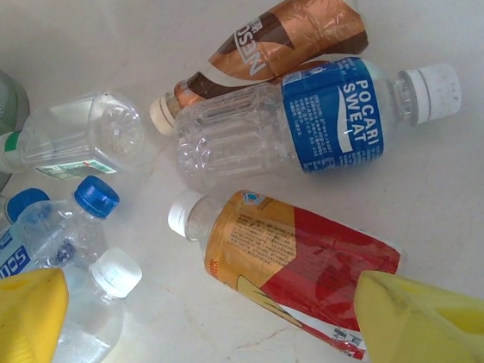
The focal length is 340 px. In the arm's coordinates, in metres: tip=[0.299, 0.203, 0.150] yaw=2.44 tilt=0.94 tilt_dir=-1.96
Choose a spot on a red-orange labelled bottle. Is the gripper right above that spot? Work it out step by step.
Red-orange labelled bottle: pixel (294, 270)
Spot straight below the gripper: (276, 299)
Error right in the picture ≈ 0.010 m
Error up in the picture ≈ 0.013 m
Picture right, in the arm's axes = (cos(yaw), sin(yaw)) = (cos(2.44), sin(2.44)) = (-0.764, 0.645)
Picture up, in the arm's axes = (-sin(yaw), cos(yaw)) = (-0.645, -0.764)
Move = error right × picture right + error up × picture up = 0.010 × (-0.764, 0.645) + 0.013 × (-0.645, -0.764) = (-0.016, -0.003) m
New position = tip + move = (0.299, 0.203) + (-0.016, -0.003) = (0.283, 0.200) m
Length of the move = √((-0.016)² + (-0.003)²) = 0.016 m
Lined up (within 0.02 m)? 0.016 < 0.02, so yes
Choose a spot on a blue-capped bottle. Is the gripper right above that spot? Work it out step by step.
Blue-capped bottle: pixel (63, 228)
Spot straight below the gripper: (276, 299)
Error right in the picture ≈ -0.157 m
Error up in the picture ≈ 0.049 m
Picture right, in the arm's axes = (cos(yaw), sin(yaw)) = (cos(2.44), sin(2.44)) = (-0.764, 0.645)
Picture up, in the arm's axes = (-sin(yaw), cos(yaw)) = (-0.645, -0.764)
Move = error right × picture right + error up × picture up = -0.157 × (-0.764, 0.645) + 0.049 × (-0.645, -0.764) = (0.088, -0.139) m
New position = tip + move = (0.299, 0.203) + (0.088, -0.139) = (0.387, 0.064) m
Length of the move = √(0.088² + (-0.139)²) = 0.165 m
Lined up (within 0.02 m)? 0.165 ≥ 0.02, so no
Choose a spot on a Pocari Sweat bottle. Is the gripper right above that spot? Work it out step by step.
Pocari Sweat bottle: pixel (313, 118)
Spot straight below the gripper: (276, 299)
Error right in the picture ≈ 0.028 m
Error up in the picture ≈ 0.091 m
Picture right, in the arm's axes = (cos(yaw), sin(yaw)) = (cos(2.44), sin(2.44)) = (-0.764, 0.645)
Picture up, in the arm's axes = (-sin(yaw), cos(yaw)) = (-0.645, -0.764)
Move = error right × picture right + error up × picture up = 0.028 × (-0.764, 0.645) + 0.091 × (-0.645, -0.764) = (-0.080, -0.051) m
New position = tip + move = (0.299, 0.203) + (-0.080, -0.051) = (0.219, 0.152) m
Length of the move = √((-0.080)² + (-0.051)²) = 0.095 m
Lined up (within 0.02 m)? 0.095 ≥ 0.02, so no
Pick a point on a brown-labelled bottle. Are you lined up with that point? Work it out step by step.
Brown-labelled bottle: pixel (294, 33)
Spot straight below the gripper: (276, 299)
Error right in the picture ≈ 0.024 m
Error up in the picture ≈ 0.155 m
Picture right, in the arm's axes = (cos(yaw), sin(yaw)) = (cos(2.44), sin(2.44)) = (-0.764, 0.645)
Picture up, in the arm's axes = (-sin(yaw), cos(yaw)) = (-0.645, -0.764)
Move = error right × picture right + error up × picture up = 0.024 × (-0.764, 0.645) + 0.155 × (-0.645, -0.764) = (-0.118, -0.103) m
New position = tip + move = (0.299, 0.203) + (-0.118, -0.103) = (0.181, 0.100) m
Length of the move = √((-0.118)² + (-0.103)²) = 0.157 m
Lined up (within 0.02 m)? 0.157 ≥ 0.02, so no
